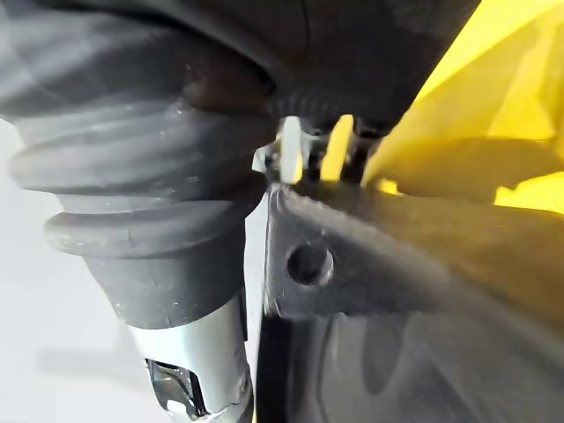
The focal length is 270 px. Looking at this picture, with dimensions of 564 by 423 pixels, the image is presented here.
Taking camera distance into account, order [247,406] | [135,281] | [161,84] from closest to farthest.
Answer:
1. [161,84]
2. [135,281]
3. [247,406]

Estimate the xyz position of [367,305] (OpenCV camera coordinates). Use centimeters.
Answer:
(2.4, 2.2, 7.0)

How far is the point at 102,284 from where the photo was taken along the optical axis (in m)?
0.07

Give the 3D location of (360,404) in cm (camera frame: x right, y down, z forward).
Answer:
(2.1, 4.5, 6.5)

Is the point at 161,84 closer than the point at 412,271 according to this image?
Yes

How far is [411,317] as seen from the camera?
62 mm

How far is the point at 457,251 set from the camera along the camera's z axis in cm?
6.6

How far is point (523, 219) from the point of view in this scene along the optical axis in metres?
0.09

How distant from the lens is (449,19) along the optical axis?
6.3 centimetres

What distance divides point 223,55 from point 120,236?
41 millimetres

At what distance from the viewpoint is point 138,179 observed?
0.05 m

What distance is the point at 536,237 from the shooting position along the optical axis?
78 millimetres

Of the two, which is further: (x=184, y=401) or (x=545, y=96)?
(x=545, y=96)

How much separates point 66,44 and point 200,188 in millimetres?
30

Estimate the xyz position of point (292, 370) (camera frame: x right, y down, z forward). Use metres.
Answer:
(0.007, 0.061, 0.109)

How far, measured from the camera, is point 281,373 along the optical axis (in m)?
0.11

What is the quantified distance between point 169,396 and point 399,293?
7.6cm

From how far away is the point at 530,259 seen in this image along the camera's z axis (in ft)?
0.22

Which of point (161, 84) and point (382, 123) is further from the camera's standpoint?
point (382, 123)

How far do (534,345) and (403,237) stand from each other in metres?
0.03

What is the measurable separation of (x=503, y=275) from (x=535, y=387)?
21 mm

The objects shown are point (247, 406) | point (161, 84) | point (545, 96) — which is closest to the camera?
point (161, 84)

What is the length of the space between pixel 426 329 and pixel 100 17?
79mm
